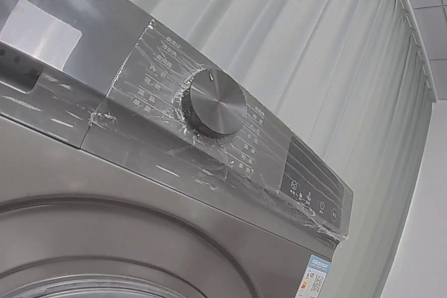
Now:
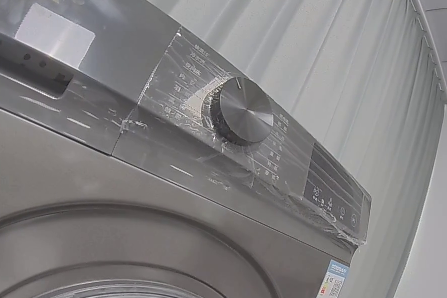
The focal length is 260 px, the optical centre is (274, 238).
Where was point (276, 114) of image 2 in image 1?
[251, 106]
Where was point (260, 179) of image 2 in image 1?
[234, 172]
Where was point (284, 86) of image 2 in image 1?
[270, 83]
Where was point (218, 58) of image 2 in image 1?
[193, 52]
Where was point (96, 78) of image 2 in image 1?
[66, 72]
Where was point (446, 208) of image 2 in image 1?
[433, 205]
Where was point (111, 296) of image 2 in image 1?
[84, 290]
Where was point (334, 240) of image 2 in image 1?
[314, 235]
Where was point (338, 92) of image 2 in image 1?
[324, 89]
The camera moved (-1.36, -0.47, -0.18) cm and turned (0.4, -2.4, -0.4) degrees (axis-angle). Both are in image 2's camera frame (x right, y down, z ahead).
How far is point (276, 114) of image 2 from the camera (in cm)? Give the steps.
Same point in image 1: (251, 106)
Lens distortion: too large to triangulate
Depth by eye ≈ 25.8 cm
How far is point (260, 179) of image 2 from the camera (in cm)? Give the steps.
Same point in image 1: (234, 172)
Lens distortion: small
With the camera's turn undone = (234, 172) rotated by (-0.4, 2.4, 0.4) degrees = (246, 174)
Shift in x = 246 − 260 = -14 px
Pixels from centre = 246 − 274 = -28 px
Depth = (focal length × move right − pixels from centre × move ahead) / shift = (260 × (-1.36) − (-28) × (-0.18)) / (-14) = (-353.6 − 5.04) / (-14) = -358.64 / (-14) = 25.6 cm
